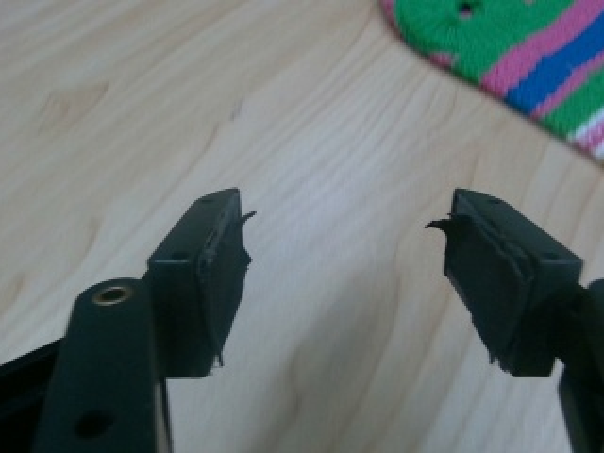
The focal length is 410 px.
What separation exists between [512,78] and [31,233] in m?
0.216

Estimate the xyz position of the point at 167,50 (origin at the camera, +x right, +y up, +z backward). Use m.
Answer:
(-0.069, 0.091, -0.213)

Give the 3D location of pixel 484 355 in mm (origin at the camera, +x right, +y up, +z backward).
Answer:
(60, -43, -132)

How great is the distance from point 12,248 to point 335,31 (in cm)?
17.7

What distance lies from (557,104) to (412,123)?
0.063 meters

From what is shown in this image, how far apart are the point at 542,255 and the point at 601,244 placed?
100 mm

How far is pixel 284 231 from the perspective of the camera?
0.158 m

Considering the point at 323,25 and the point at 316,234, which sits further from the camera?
the point at 323,25

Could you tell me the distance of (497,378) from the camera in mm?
128

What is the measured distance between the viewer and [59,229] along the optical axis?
16.6cm

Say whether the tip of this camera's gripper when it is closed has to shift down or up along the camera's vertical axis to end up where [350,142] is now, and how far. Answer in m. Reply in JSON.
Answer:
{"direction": "up", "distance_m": 0.038}

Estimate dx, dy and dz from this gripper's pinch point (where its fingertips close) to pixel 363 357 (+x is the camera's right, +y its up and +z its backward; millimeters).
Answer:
(6, -41, -23)

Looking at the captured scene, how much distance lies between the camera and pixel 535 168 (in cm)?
16.4

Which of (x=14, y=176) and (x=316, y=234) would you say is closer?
(x=316, y=234)

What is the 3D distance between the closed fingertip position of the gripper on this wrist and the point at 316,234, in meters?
0.046

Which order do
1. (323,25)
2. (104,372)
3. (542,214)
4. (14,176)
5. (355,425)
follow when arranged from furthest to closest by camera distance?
(323,25) → (14,176) → (542,214) → (355,425) → (104,372)

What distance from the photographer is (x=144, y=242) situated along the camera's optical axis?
0.160 meters

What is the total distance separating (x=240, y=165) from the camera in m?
0.175

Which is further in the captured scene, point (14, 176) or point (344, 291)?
point (14, 176)

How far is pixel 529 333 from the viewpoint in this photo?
76 mm

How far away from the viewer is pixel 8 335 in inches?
5.80

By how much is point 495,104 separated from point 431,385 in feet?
0.415

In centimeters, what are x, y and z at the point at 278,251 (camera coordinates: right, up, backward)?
(-0.9, -1.0, -15.4)

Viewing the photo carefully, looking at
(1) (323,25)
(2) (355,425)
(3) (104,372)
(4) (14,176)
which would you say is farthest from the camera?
(1) (323,25)

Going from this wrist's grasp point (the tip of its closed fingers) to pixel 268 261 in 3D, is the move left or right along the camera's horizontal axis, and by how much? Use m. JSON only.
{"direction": "left", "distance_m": 0.026}

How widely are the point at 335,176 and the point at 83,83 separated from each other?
13.6 cm

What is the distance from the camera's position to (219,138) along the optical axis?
0.183m
